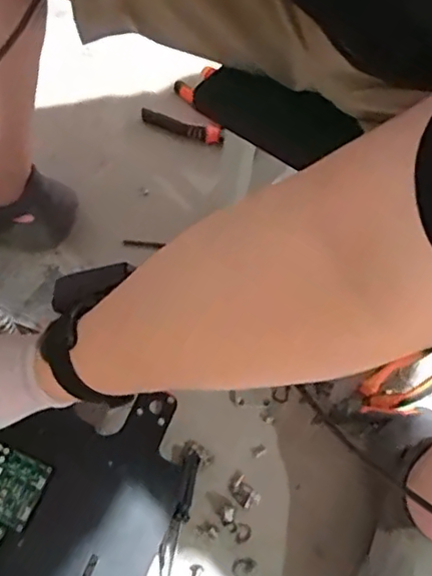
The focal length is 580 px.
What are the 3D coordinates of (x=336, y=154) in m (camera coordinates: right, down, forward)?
(0.054, -0.061, 0.271)

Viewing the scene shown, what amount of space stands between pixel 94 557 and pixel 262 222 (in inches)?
15.05

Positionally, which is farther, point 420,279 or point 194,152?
point 194,152

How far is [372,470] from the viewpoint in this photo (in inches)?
25.74

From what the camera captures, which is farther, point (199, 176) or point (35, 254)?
point (199, 176)

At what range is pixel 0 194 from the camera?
0.694 metres

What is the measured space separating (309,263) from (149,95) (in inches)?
30.77

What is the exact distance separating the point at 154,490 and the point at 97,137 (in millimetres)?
583

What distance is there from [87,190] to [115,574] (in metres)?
0.542

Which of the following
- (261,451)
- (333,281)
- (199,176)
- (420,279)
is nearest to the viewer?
(420,279)

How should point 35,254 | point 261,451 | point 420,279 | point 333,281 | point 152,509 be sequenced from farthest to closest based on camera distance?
point 35,254, point 261,451, point 152,509, point 333,281, point 420,279

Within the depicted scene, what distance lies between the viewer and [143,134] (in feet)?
3.039

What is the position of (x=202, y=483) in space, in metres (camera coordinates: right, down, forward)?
(-0.015, 0.212, 0.637)

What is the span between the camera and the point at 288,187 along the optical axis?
28.3cm

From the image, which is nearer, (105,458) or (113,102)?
(105,458)

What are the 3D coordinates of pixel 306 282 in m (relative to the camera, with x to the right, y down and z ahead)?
(0.039, -0.002, 0.261)

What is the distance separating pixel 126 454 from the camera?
21.66 inches

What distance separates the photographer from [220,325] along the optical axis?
0.991 feet

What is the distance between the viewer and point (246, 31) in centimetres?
48.7

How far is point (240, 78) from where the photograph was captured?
555 millimetres

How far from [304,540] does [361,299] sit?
460 millimetres

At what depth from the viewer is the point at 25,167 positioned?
0.705 m

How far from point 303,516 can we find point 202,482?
0.112 metres
